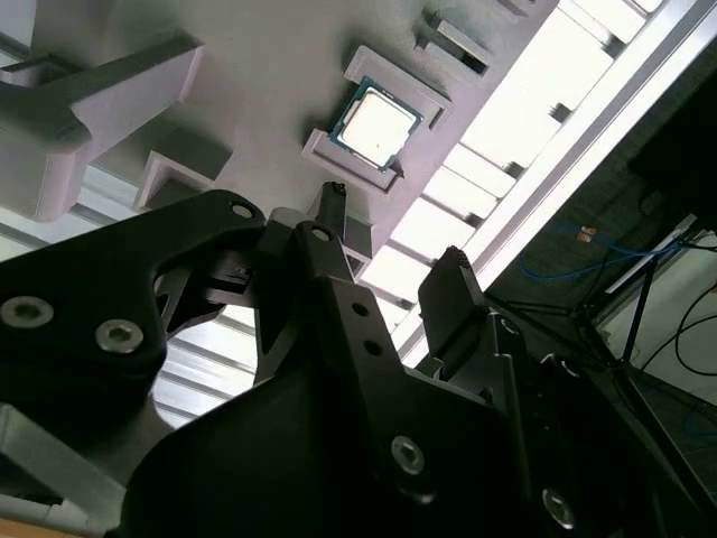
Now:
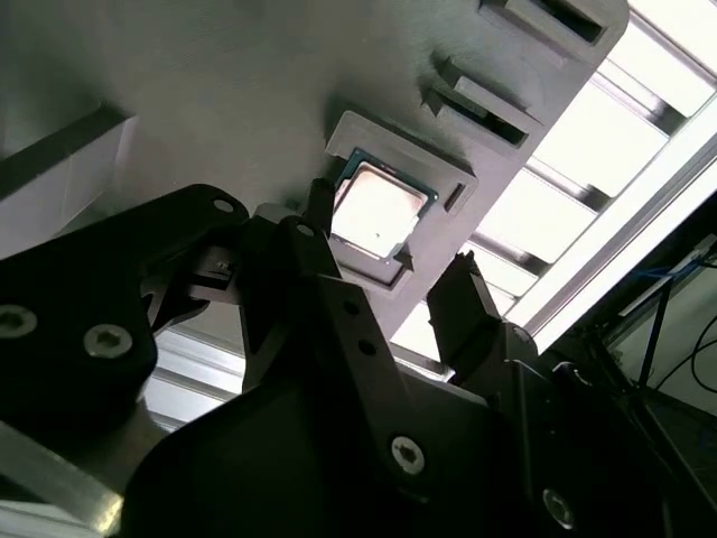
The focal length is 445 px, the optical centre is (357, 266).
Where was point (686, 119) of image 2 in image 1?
[625, 45]
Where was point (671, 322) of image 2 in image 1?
[655, 302]
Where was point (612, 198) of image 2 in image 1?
[572, 112]
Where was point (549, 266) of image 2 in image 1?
[525, 170]
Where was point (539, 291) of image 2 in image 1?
[517, 193]
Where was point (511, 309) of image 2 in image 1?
[493, 212]
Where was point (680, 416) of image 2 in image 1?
[666, 399]
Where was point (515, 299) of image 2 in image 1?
[497, 201]
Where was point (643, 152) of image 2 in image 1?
[593, 73]
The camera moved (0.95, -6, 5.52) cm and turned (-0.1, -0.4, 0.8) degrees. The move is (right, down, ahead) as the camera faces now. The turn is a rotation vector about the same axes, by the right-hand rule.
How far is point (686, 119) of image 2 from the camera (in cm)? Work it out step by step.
Same point in image 1: (625, 45)
Lens distortion: small
Corrected for the turn = (625, 45) rotated by (0.1, 0.4, -0.8) degrees = (626, 39)
Disparity in y = 39 - 119 = -80 px
Pixels from centre = 39 - 266 = -227 px
Depth = (focal length × move down - pixels from centre × move ahead) / disparity = (445 × (-6) - (-227) × 5.52) / (-80) = (-2670 - (-1253.04)) / (-80) = -1416.96 / (-80) = 17.7 cm
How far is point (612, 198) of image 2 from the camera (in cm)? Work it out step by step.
Same point in image 1: (572, 112)
Lens distortion: small
Corrected for the turn = (572, 112) rotated by (0.1, 0.4, -0.8) degrees = (574, 108)
Disparity in y = 108 - 198 = -90 px
Pixels from centre = 108 - 266 = -158 px
Depth = (focal length × move down - pixels from centre × move ahead) / disparity = (445 × (-6) - (-158) × 5.52) / (-90) = (-2670 - (-872.16)) / (-90) = -1797.84 / (-90) = 20.0 cm
